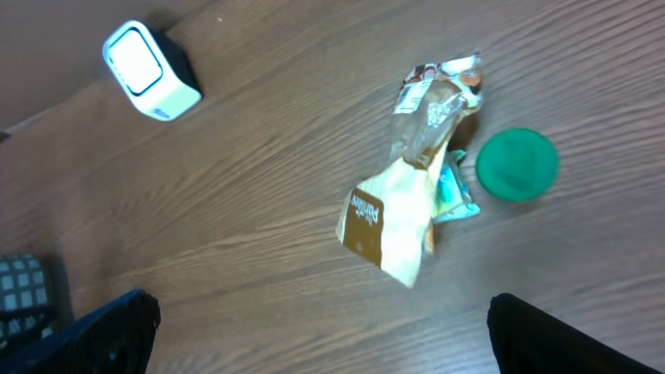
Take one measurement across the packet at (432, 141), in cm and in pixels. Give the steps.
Actual span: about 22.5 cm
Edge pixels: (373, 262), (476, 53)
Span in pixels = sqrt((476 - 373)^2 + (262 - 53)^2) = 233 px
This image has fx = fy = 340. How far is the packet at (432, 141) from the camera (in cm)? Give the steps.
Depth = focal length * actual span / span in pixels = 340 * 22.5 / 233 = 32.8 cm
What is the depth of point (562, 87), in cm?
35.4
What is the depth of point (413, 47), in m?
0.416
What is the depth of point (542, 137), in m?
0.288
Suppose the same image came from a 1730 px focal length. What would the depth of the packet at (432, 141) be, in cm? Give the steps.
Depth = focal length * actual span / span in pixels = 1730 * 22.5 / 233 = 167.1 cm
